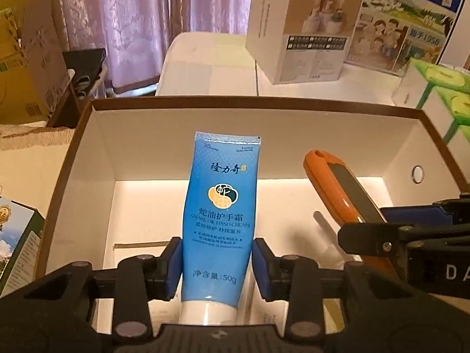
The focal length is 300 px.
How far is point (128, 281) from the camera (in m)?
0.084
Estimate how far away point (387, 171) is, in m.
0.337
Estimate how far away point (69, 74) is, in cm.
105.3
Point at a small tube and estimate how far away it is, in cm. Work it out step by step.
Position in the image: (220, 207)
Opposite edges: (183, 227), (253, 232)
Size in the image = √((253 - 183)² + (232 - 227)²) = 70 px
Real size ≈ 3.8 cm
Depth = focal length × real size / size in the image = 300 × 3.8 / 70 = 16.3 cm
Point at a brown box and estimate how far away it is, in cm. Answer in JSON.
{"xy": [0, 68], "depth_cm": 68.1}
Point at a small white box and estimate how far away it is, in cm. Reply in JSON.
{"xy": [304, 8], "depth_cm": 36.2}
